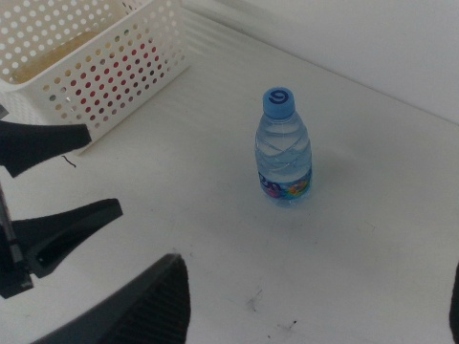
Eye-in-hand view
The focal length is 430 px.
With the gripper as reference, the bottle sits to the left.
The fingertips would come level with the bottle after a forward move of 335 mm.
